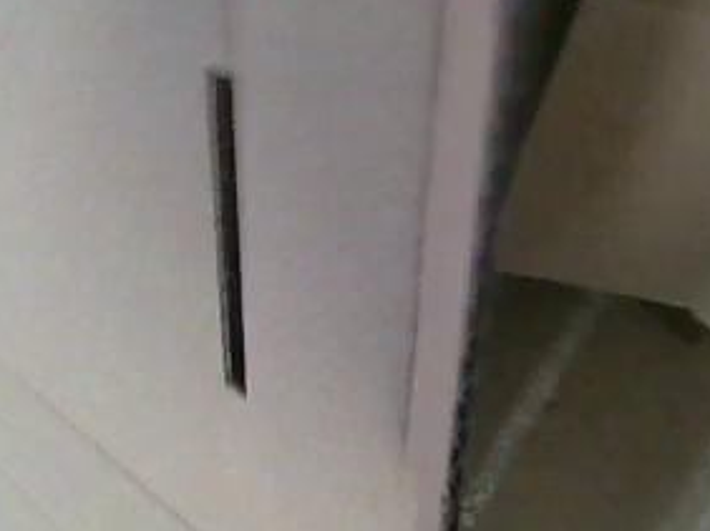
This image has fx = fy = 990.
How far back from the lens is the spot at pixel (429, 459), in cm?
12.6cm.
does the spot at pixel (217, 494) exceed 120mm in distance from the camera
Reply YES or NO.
YES.
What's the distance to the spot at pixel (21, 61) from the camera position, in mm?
161mm.
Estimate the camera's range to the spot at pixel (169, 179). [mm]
146mm.
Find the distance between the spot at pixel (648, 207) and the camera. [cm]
9.4cm.
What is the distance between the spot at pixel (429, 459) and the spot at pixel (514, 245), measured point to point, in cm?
3.8cm.
